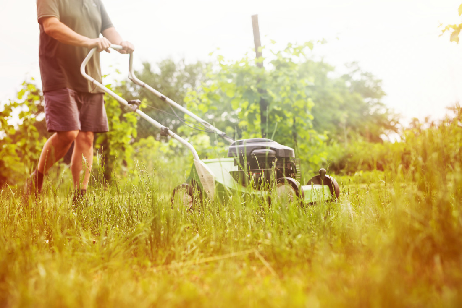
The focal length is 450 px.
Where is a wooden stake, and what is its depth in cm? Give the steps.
Location: (260, 64)
Edges: (254, 14), (266, 137)
Size in the image = √((266 − 254)² + (137 − 14)²) = 124 px
True size ≈ 121.7 cm
Depth = focal length × true size / size in the image = 450 × 121.7 / 124 = 441.7 cm
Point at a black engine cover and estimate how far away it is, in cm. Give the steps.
Location: (261, 161)
Edges: (227, 156), (294, 165)
Size in the image = √((294 − 227)² + (165 − 156)²) = 68 px
True size ≈ 40.9 cm
Depth = focal length × true size / size in the image = 450 × 40.9 / 68 = 270.7 cm
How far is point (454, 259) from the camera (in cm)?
162.0
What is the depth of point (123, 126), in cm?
473.8
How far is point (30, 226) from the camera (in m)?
2.216
